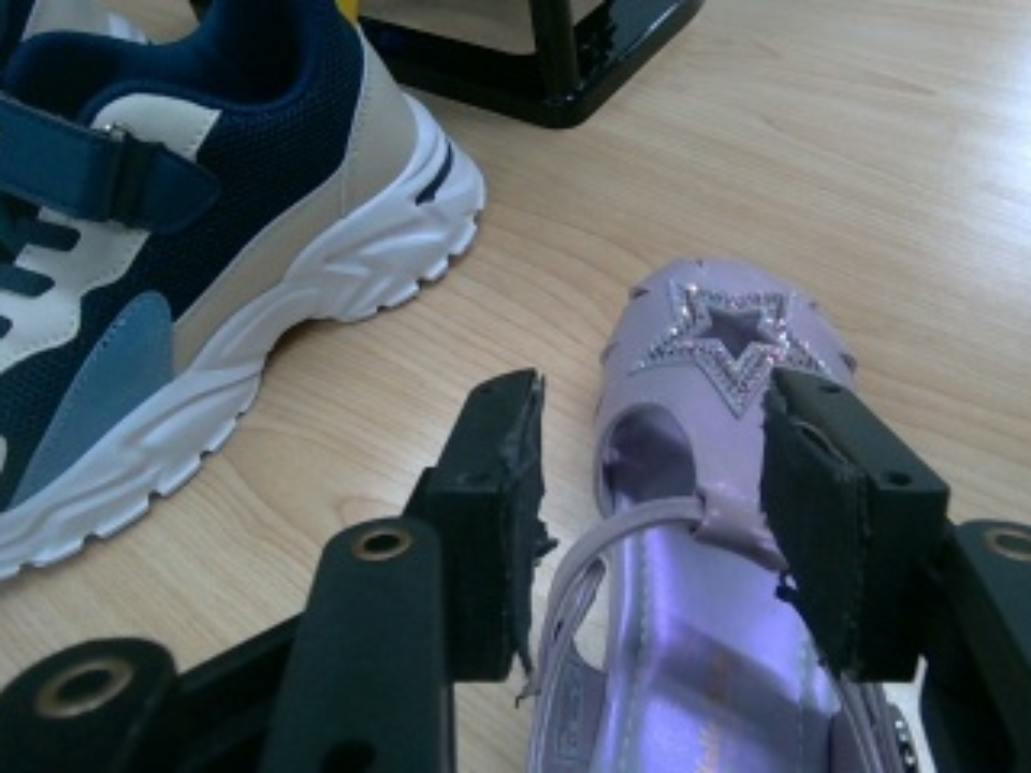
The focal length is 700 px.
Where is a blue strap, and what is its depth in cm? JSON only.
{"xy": [104, 175], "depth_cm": 16.3}
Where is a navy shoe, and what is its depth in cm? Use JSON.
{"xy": [233, 194], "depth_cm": 19.0}
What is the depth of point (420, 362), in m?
0.235
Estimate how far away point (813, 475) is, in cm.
8.3
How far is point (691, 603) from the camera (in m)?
0.166
